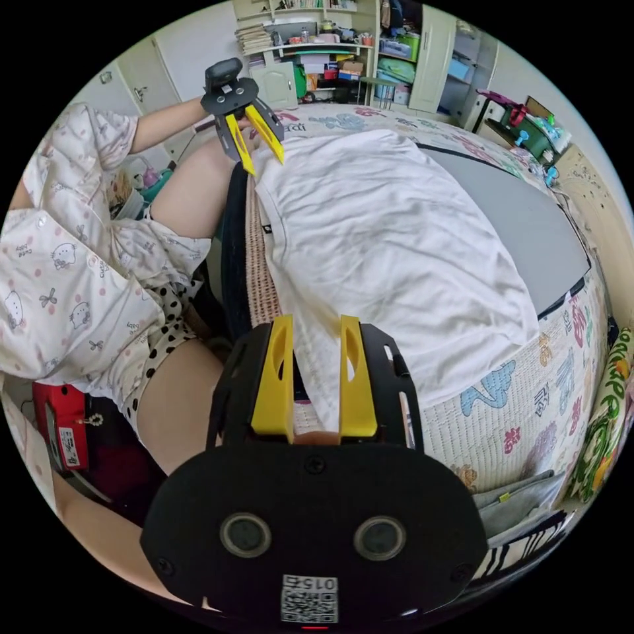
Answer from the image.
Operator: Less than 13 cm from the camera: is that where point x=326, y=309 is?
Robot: no
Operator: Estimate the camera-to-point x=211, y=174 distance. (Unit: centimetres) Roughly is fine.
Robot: Around 36 cm.
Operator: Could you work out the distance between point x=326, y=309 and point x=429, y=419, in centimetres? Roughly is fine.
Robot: I'd say 22 cm.
